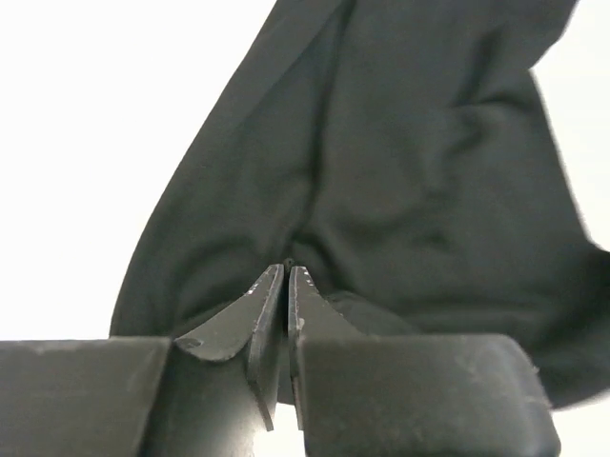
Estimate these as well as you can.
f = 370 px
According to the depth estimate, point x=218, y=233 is 22cm from the camera.
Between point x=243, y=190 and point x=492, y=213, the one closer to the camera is point x=243, y=190.
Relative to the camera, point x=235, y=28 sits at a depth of 25cm.
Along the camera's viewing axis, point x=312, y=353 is 3cm out.
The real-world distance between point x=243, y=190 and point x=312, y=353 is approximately 20cm.
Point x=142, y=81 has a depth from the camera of 23cm.
